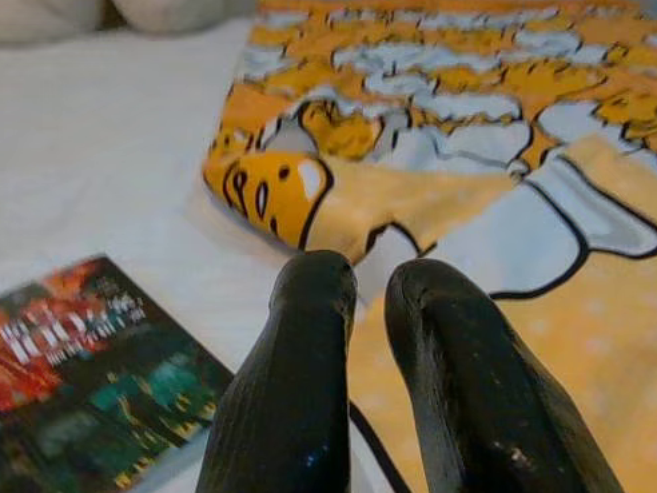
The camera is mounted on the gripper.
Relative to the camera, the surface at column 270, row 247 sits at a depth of 426 millimetres.
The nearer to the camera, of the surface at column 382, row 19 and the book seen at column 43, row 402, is the book seen at column 43, row 402.
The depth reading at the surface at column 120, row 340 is 336 millimetres.
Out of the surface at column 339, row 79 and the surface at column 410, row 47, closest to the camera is the surface at column 339, row 79.
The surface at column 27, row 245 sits 448 millimetres from the camera.
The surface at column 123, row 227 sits 465 millimetres from the camera.
